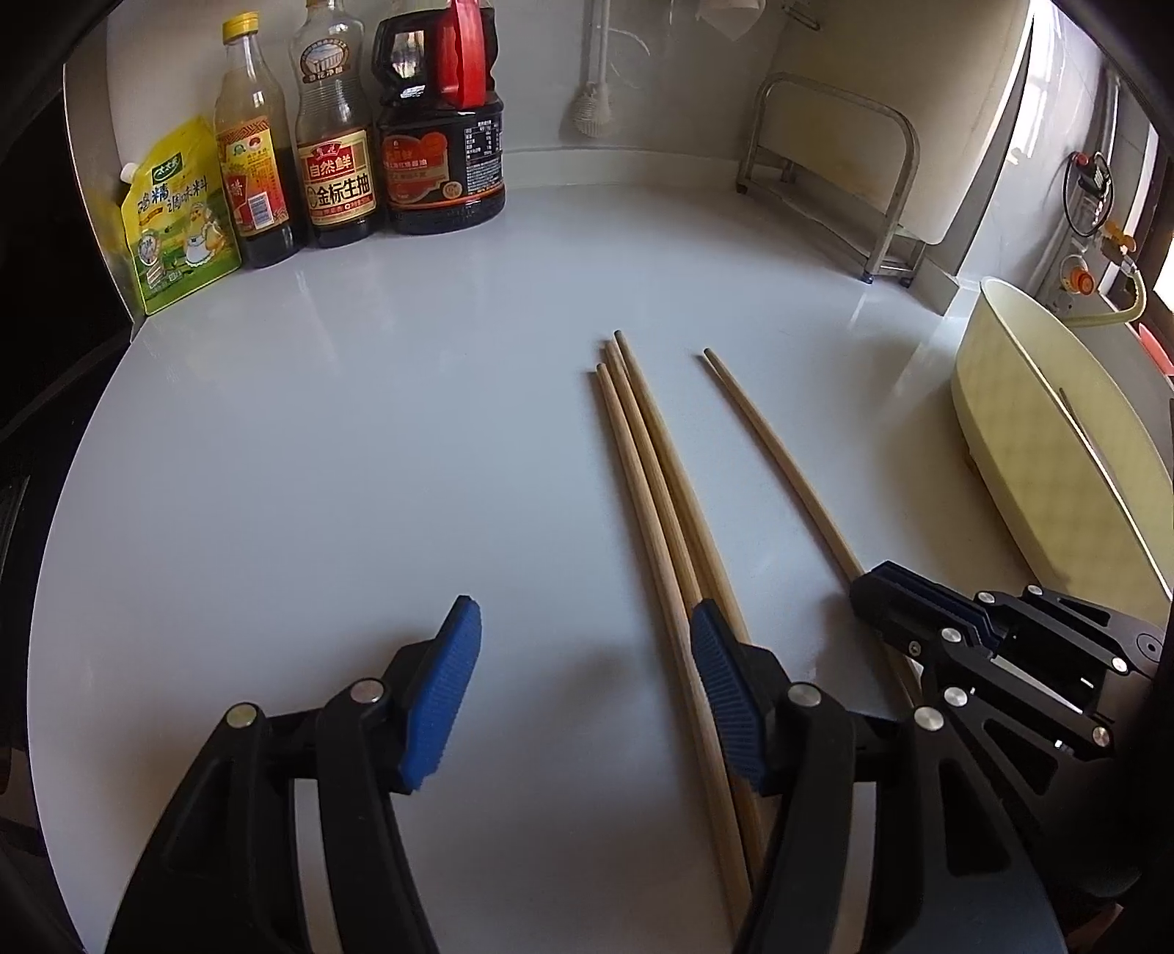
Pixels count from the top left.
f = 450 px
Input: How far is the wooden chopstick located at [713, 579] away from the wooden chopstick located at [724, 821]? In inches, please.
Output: ~3.2 in
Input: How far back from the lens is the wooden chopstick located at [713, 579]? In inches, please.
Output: ~5.8 in
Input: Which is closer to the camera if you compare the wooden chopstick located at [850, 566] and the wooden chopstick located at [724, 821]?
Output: The wooden chopstick located at [724, 821]
